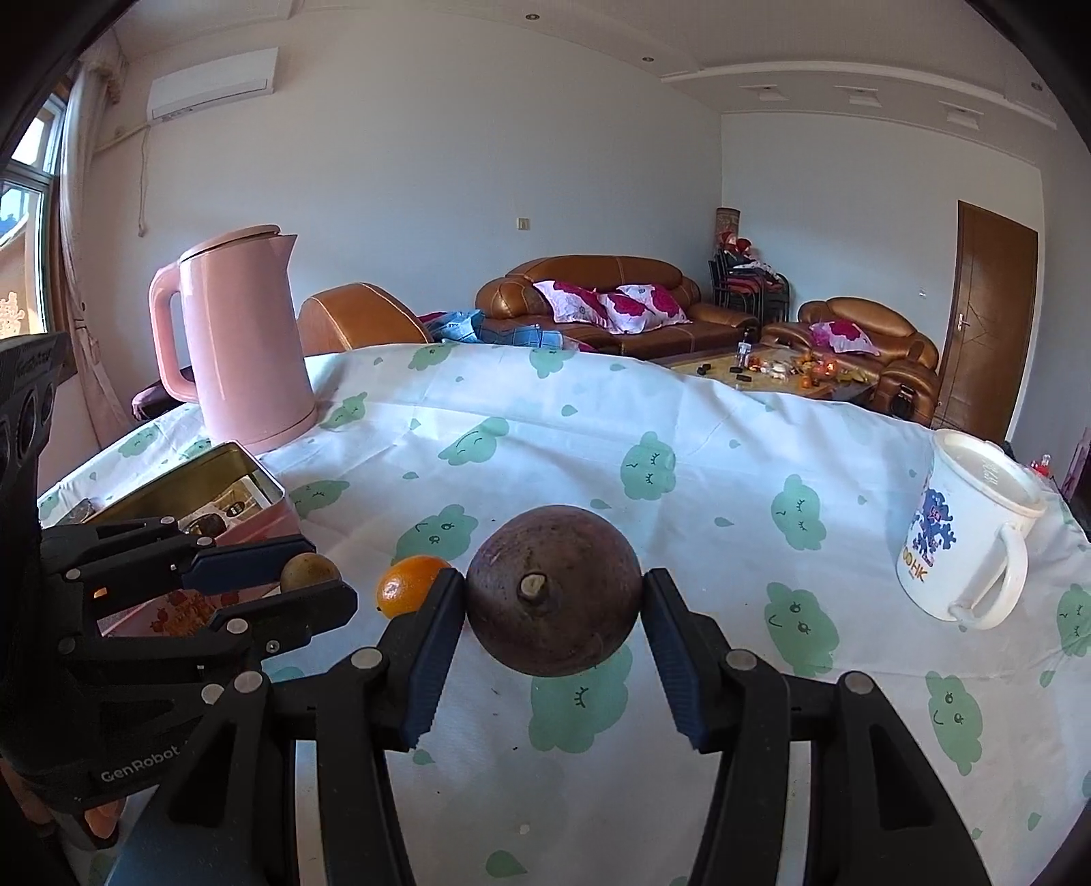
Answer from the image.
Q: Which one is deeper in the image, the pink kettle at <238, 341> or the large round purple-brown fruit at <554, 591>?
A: pink kettle
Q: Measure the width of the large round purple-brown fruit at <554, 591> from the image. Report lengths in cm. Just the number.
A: 4.9
